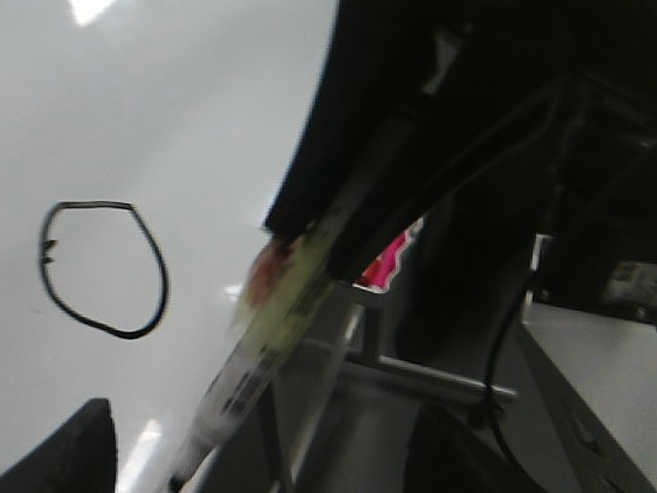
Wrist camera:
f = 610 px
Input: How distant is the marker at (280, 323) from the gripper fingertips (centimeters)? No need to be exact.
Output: The fingertips are 6 centimetres from the marker at (280, 323).
